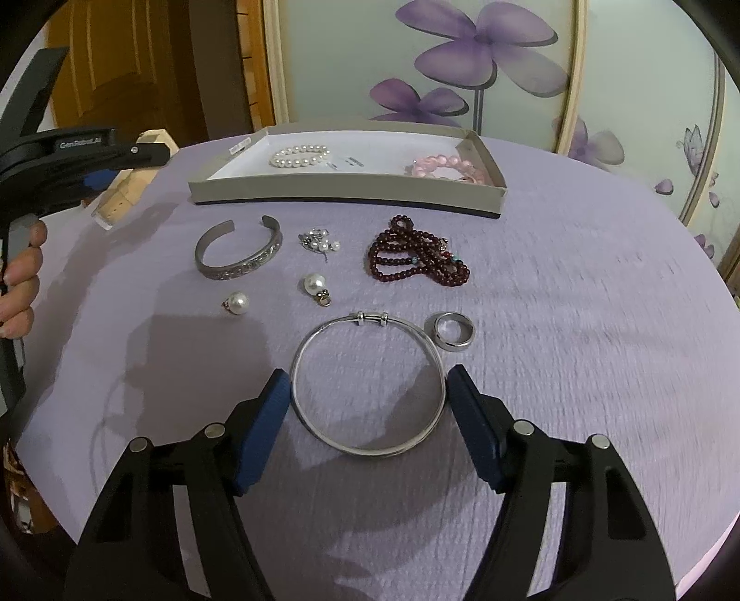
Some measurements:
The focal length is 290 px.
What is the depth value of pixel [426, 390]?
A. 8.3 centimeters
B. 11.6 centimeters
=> B
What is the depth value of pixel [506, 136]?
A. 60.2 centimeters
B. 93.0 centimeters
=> A
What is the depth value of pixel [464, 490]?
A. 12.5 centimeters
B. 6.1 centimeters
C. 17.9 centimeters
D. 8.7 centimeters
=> D
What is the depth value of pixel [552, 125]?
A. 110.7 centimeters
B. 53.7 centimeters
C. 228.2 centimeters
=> B
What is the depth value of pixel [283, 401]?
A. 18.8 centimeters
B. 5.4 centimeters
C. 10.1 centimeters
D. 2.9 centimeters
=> C
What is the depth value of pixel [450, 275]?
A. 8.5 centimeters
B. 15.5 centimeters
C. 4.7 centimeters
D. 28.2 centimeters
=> B
